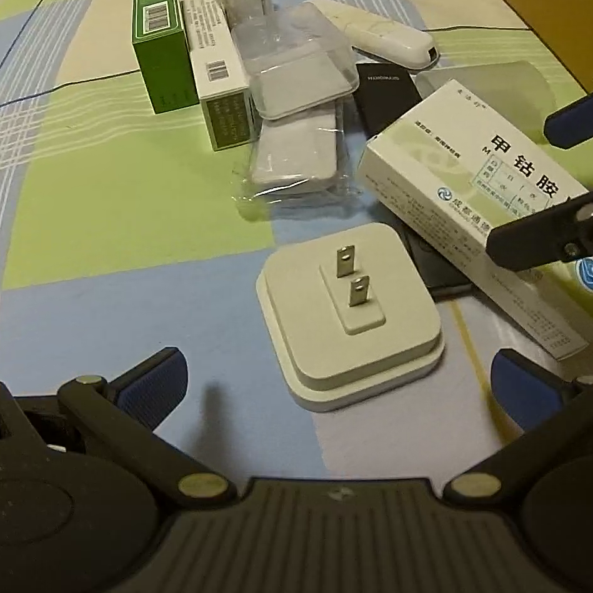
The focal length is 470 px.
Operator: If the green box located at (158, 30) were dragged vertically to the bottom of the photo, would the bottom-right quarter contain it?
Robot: No.
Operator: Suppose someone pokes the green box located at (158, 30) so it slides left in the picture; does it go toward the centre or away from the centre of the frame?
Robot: Away from the centre.
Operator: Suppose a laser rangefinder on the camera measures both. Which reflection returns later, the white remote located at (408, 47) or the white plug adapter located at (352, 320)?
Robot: The white remote.
